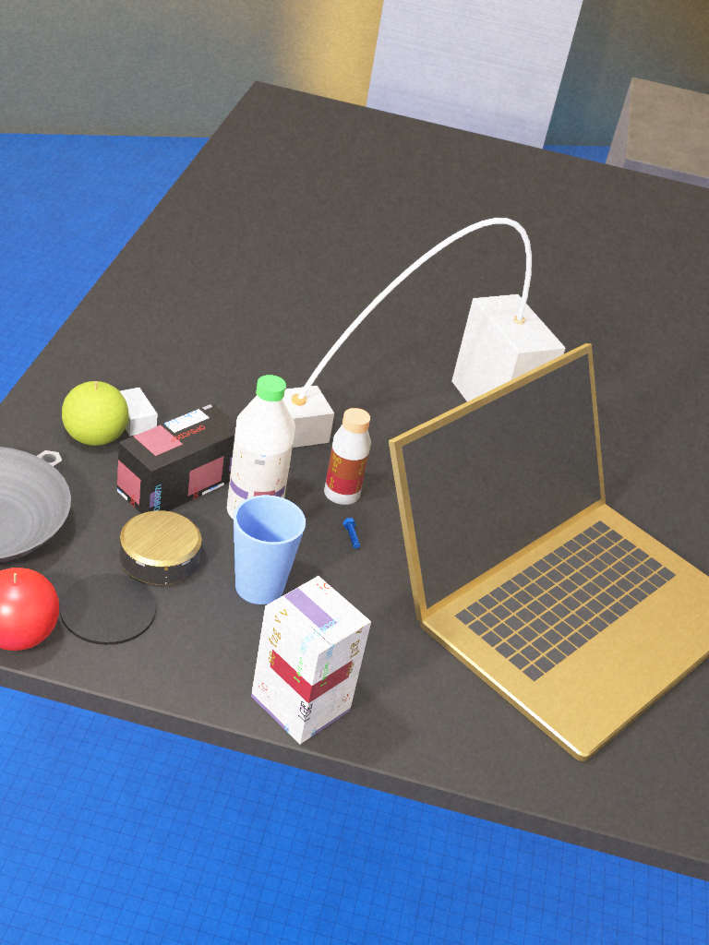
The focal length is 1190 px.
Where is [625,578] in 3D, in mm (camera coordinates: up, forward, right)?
(-120, 1345, 307)

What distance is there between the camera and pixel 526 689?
1.193 m

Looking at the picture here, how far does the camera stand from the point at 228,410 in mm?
1489

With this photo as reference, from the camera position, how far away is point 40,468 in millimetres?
1303

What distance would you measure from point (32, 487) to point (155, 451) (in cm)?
14.2

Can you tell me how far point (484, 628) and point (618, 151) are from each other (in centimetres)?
227.1

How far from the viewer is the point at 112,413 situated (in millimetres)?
1358

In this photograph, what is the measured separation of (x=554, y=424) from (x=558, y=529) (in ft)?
0.421

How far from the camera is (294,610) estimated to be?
106.6cm

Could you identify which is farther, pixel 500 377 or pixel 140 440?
pixel 500 377

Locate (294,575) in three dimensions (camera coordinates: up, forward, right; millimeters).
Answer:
(-111, 1283, -65)

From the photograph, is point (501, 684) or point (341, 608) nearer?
point (341, 608)

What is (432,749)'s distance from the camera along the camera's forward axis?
1.133 m

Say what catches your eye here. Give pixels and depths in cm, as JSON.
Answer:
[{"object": "bolt", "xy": [350, 527], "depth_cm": 134.2}, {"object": "can", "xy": [160, 547], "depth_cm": 123.4}]

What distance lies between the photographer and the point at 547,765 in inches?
44.87

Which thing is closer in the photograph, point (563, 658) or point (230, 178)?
point (563, 658)

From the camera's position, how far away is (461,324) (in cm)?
173.3

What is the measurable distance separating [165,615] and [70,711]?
1004mm
